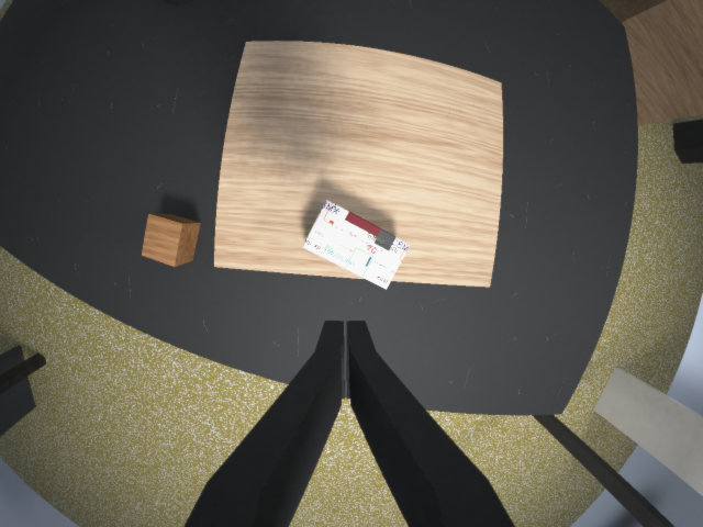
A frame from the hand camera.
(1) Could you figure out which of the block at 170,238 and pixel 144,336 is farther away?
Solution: Pixel 144,336.
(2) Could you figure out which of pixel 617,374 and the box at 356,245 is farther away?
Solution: Pixel 617,374.
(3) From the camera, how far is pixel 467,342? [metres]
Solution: Looks like 0.283 m.
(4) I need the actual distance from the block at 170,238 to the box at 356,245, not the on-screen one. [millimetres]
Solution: Straight line: 154 mm.
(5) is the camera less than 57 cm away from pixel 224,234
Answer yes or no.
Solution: Yes.
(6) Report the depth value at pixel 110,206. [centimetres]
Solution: About 22.2 cm.
